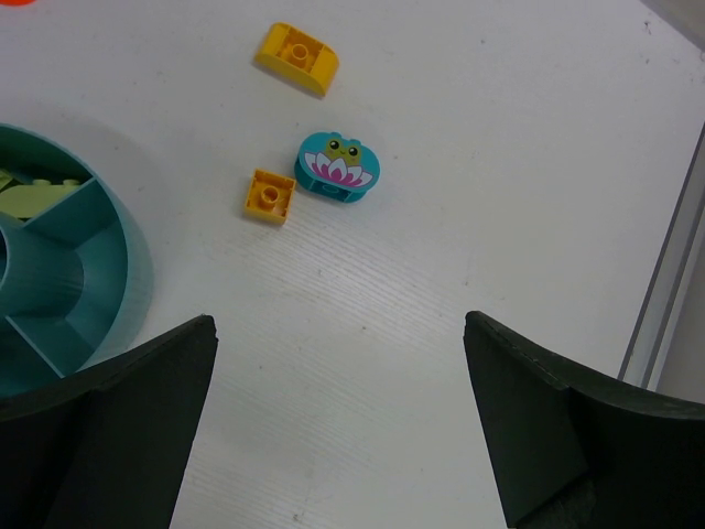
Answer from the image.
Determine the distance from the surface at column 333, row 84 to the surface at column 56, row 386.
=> About 33.5 centimeters.
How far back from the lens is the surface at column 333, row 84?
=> Maybe 36.7 centimeters.
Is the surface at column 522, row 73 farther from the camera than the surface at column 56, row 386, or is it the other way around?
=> Farther: the surface at column 522, row 73
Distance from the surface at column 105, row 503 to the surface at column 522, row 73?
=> That's roughly 46.3 centimeters.
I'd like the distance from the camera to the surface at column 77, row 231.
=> About 26.5 centimeters from the camera.
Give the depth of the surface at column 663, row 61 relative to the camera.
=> Looks like 47.5 centimeters.
